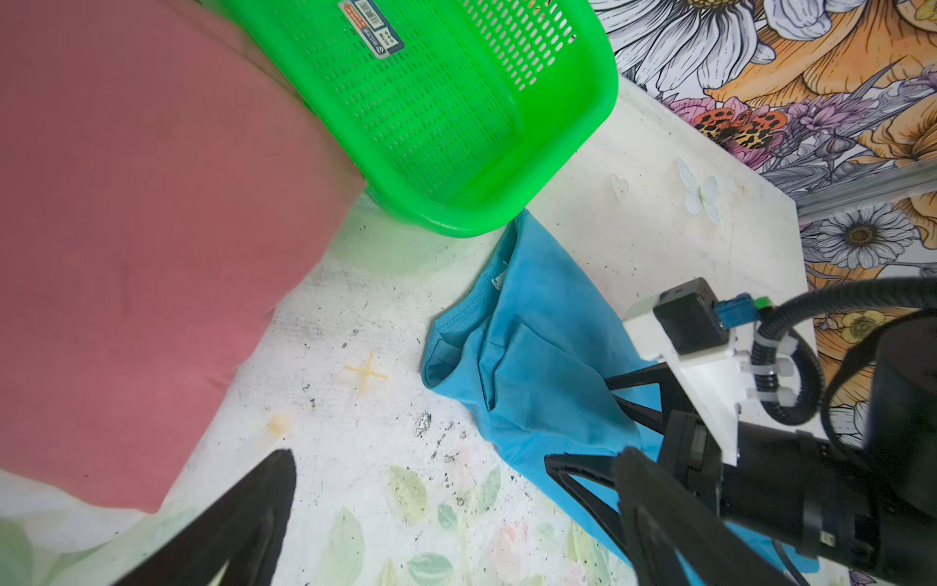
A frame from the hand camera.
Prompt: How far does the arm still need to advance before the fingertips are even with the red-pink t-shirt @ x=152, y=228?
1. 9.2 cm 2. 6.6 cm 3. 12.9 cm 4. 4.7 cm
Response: 1

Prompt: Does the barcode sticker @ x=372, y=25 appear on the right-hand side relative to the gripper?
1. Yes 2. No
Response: 2

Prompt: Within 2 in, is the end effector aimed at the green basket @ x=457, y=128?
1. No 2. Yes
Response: 1

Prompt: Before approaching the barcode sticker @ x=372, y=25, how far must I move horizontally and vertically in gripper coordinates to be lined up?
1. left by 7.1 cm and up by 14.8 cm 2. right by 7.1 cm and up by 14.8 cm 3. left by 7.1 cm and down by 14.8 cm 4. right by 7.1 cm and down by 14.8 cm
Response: 1

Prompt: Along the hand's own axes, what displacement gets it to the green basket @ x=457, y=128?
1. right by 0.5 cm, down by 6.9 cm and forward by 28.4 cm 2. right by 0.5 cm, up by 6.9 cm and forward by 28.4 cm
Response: 2

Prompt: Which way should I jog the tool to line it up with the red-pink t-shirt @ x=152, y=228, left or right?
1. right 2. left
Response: 2

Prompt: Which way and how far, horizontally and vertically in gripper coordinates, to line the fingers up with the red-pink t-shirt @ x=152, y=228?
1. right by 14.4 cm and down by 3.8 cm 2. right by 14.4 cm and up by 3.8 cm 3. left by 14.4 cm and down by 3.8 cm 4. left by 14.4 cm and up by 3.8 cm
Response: 4

